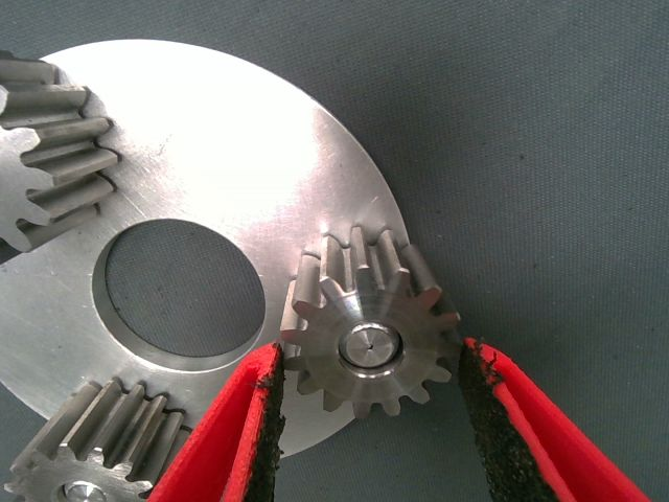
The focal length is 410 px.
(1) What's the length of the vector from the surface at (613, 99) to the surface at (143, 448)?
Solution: 16.1 cm
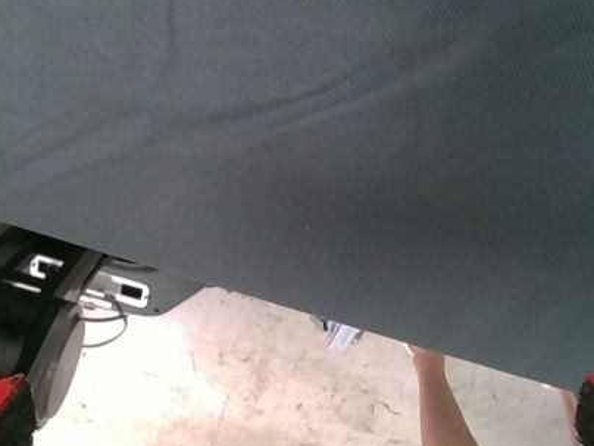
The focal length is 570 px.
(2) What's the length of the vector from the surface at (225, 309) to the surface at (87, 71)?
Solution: 124.3 cm
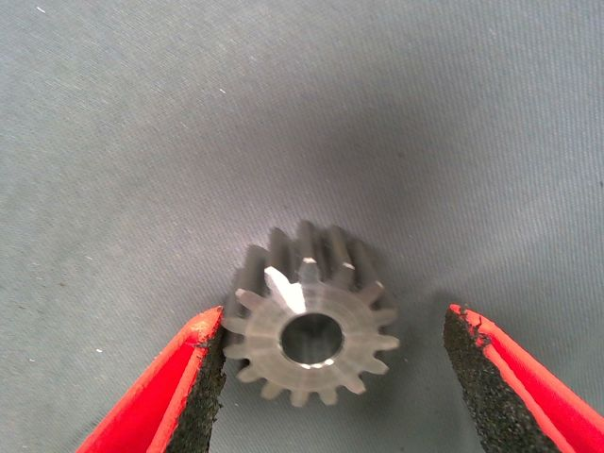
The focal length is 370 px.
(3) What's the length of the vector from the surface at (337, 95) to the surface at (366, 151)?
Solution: 1.6 cm
